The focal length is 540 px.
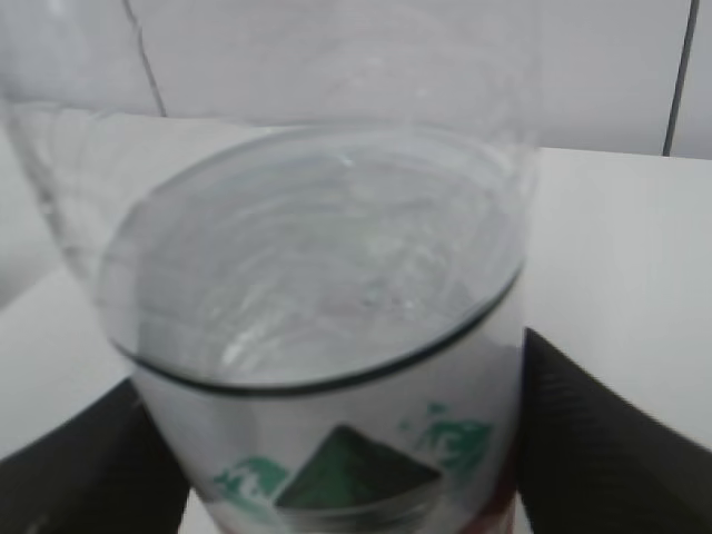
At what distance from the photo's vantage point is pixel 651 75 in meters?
0.31

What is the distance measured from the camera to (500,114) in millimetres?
363

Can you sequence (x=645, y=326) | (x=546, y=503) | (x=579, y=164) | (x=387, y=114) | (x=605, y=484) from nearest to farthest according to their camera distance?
(x=605, y=484)
(x=546, y=503)
(x=645, y=326)
(x=579, y=164)
(x=387, y=114)

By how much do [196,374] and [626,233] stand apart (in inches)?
9.27

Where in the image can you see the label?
(356, 468)

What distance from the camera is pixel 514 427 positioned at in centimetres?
10.7

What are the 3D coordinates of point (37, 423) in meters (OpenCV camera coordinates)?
(-0.129, 0.071, 0.221)

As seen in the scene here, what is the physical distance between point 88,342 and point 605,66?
31.2 centimetres

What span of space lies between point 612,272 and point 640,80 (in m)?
0.13

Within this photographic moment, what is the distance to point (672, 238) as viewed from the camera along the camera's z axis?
0.871 ft

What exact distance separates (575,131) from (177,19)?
0.30 m

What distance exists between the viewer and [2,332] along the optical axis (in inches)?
10.55

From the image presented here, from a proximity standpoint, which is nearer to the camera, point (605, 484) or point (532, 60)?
point (605, 484)

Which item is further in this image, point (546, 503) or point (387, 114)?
point (387, 114)

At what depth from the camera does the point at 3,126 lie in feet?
1.58

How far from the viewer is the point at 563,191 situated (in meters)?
0.31

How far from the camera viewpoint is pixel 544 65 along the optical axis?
13.09 inches

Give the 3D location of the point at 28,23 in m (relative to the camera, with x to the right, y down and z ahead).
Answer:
(-0.295, -0.199, 0.491)
